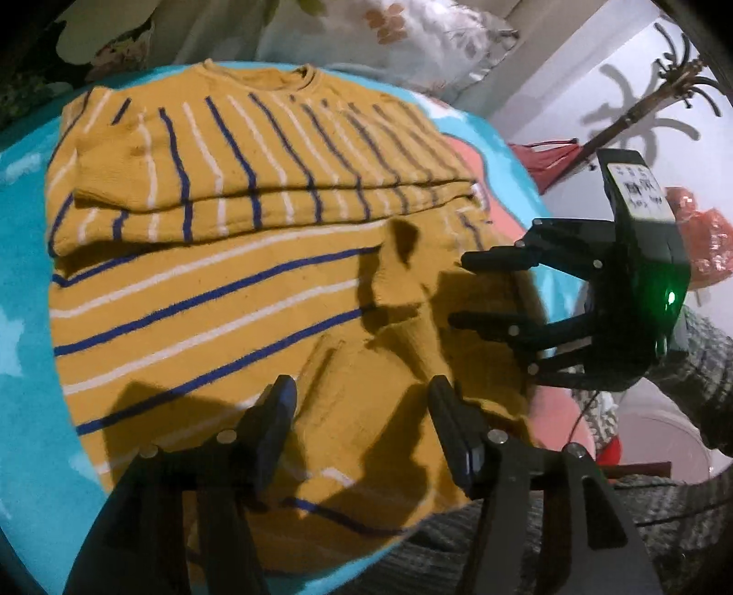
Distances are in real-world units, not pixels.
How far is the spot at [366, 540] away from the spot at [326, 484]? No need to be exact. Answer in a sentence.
The real-world distance between the spot at [366, 540] and the spot at [326, 484] is approximately 0.04 m.
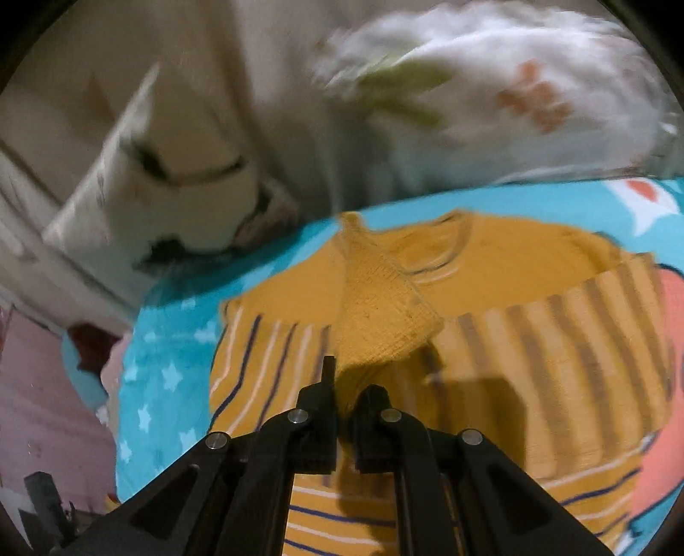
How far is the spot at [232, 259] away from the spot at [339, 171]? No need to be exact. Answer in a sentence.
The real-world distance between the spot at [232, 259] and the spot at [339, 171] is approximately 0.19 m.
